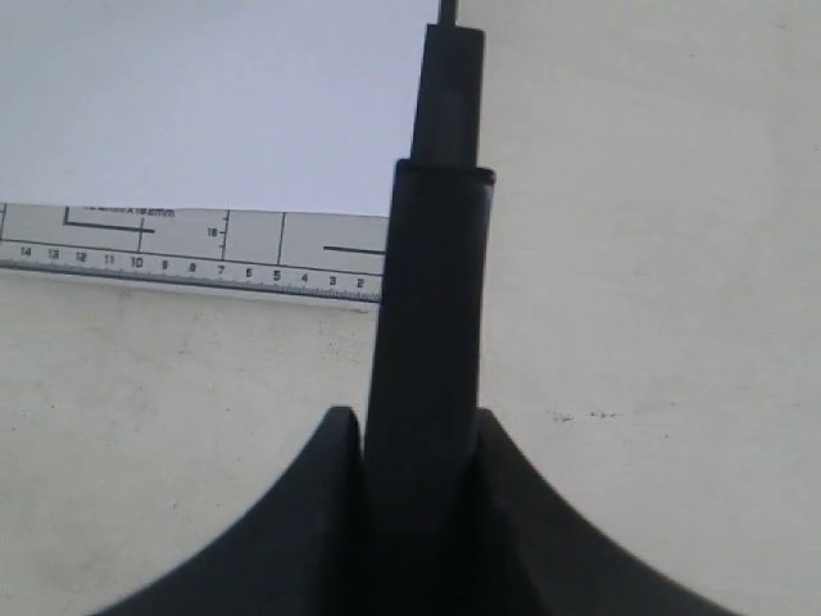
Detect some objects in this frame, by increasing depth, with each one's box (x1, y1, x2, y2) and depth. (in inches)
- clear plastic ruler: [0, 204, 387, 308]; 9.0 in
- white paper sheet: [0, 0, 437, 214]; 9.2 in

